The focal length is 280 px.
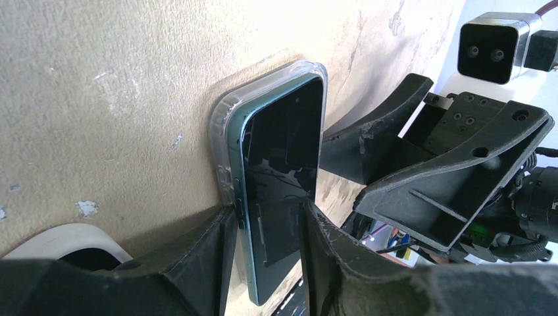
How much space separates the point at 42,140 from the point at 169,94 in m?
0.04

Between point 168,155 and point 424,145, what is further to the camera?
point 424,145

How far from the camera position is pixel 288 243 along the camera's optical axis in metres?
0.19

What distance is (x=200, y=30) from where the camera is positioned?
9.9cm

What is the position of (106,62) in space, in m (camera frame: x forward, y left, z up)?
(0.079, 0.050, 0.028)

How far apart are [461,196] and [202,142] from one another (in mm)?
162

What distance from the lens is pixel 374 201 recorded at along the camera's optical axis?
0.16 metres

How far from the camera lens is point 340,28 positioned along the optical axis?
178mm

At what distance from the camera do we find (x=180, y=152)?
0.11 meters

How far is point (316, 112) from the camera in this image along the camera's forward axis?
6.20 inches

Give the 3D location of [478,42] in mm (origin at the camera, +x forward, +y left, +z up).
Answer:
(209, -146, 88)

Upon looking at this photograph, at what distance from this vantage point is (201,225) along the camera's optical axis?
10.7 centimetres

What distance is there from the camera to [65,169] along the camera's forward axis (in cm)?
8.1

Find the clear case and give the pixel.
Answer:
(220,125)

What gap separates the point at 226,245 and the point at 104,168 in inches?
2.22

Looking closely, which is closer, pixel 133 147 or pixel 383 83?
pixel 133 147

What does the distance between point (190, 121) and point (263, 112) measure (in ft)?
0.10

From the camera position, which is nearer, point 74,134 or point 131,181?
point 74,134

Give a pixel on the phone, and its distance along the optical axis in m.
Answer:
(283, 151), 0.145 m
